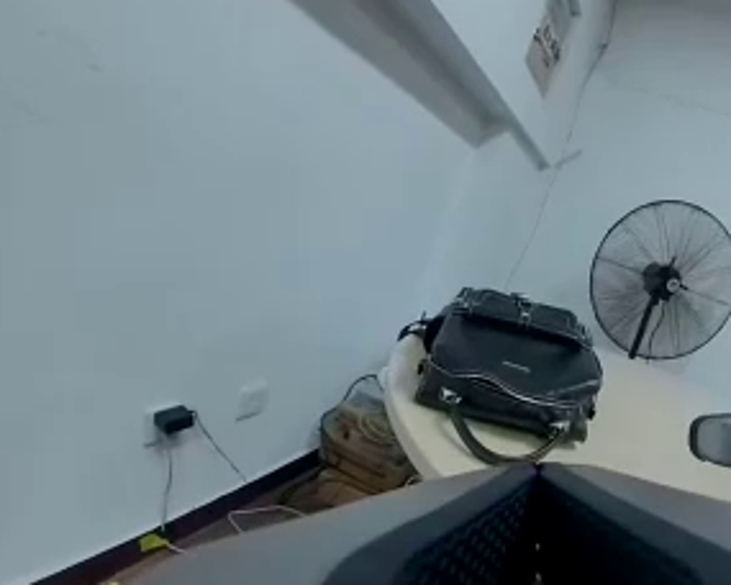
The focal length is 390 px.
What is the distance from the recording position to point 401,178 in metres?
1.27

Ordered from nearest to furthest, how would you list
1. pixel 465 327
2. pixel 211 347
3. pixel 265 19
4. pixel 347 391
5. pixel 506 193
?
1. pixel 465 327
2. pixel 265 19
3. pixel 211 347
4. pixel 347 391
5. pixel 506 193

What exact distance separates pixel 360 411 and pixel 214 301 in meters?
0.65

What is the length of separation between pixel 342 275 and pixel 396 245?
0.27 m

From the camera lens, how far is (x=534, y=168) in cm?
185.0

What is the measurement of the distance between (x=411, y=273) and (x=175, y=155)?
3.259 ft

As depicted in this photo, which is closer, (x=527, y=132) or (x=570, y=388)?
(x=570, y=388)

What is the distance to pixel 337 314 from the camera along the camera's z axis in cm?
127.8

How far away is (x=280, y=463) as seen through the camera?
1289 millimetres

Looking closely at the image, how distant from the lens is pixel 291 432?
4.210ft

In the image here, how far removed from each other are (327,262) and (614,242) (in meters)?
1.42

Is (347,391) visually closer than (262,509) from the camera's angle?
No

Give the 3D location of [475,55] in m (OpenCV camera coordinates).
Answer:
(0.278, -0.711, 1.013)

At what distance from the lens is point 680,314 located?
135.5 cm

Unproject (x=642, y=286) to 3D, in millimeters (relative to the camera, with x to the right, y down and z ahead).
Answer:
(1288, -25, 1502)

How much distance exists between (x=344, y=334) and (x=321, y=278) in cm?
26.1

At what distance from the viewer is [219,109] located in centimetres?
74.0

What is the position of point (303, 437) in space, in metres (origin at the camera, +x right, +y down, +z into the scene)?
(-0.225, 0.484, 1.346)

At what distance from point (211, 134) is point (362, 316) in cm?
79.8

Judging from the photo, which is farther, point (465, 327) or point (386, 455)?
point (386, 455)

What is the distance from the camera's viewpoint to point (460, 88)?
4.226ft

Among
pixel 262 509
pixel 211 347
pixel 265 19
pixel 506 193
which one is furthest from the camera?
pixel 506 193

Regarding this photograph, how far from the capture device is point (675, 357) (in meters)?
1.38
